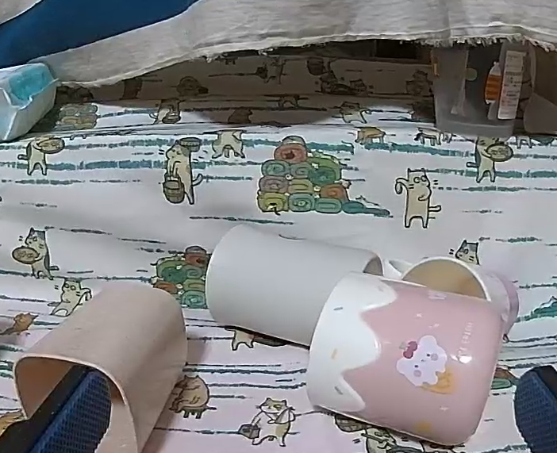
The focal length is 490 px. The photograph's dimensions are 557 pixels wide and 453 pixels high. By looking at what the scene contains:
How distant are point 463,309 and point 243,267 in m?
0.16

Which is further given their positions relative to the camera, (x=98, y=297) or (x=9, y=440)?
(x=98, y=297)

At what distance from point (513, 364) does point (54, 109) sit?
0.51m

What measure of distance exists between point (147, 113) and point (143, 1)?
0.392ft

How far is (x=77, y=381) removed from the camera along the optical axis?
0.326 ft

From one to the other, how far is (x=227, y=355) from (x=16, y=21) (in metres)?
0.40

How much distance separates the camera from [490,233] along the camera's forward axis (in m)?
0.41

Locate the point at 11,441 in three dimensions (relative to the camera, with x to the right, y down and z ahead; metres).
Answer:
(-0.052, 0.041, 0.077)

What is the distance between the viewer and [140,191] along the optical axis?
0.40m

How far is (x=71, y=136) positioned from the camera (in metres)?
0.40

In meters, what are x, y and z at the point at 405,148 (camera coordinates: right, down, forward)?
(0.105, -0.065, 0.392)

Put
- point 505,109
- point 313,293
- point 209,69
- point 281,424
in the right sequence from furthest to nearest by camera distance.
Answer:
point 209,69 → point 505,109 → point 313,293 → point 281,424

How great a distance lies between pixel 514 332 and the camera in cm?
39.2

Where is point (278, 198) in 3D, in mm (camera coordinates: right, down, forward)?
(0, -23, 398)

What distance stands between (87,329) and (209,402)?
0.10 meters

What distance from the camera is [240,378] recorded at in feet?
1.04

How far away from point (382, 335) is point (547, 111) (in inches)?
13.40

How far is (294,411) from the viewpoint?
280 millimetres

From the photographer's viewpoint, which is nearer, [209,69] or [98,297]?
[98,297]

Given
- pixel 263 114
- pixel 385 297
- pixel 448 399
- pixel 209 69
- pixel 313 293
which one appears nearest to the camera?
pixel 448 399

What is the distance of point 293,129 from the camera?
1.292 ft

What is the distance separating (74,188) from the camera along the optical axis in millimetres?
395

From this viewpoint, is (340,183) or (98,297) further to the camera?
(340,183)
